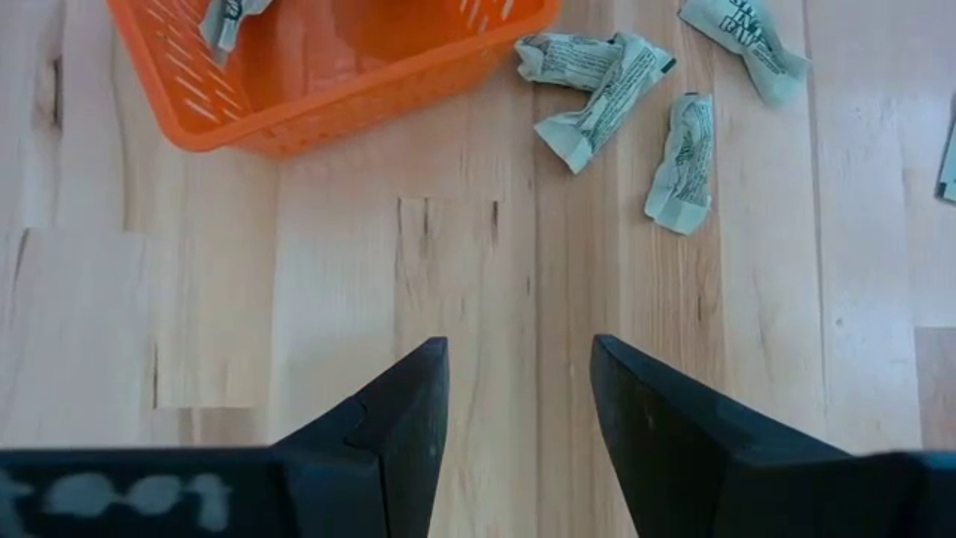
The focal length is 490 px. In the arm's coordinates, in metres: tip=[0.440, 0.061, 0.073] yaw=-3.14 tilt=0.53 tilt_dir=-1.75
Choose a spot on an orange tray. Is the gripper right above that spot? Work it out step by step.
Orange tray: at (339, 62)
Going straight down, the gripper lands at: (489, 358)
Error right in the image ≈ -0.059 m
Error up in the image ≈ 0.112 m
Image right, in the arm's axes = (cos(yaw), sin(yaw)) = (cos(-3.14), sin(-3.14)) = (-1.000, -0.002)
Image up, in the arm's axes = (-sin(yaw), cos(yaw)) = (0.002, -1.000)
Move = error right · image right + error up · image up = -0.059 · (-1.000, -0.002) + 0.112 · (0.002, -1.000) = (0.059, -0.112) m
New position = tip + move = (0.440, 0.061) + (0.059, -0.112) = (0.499, -0.051) m
Distance to move = √(0.059² + (-0.112)²) = 0.127 m
Lined up (within 0.02 m)? 0.127 ≥ 0.02, so no
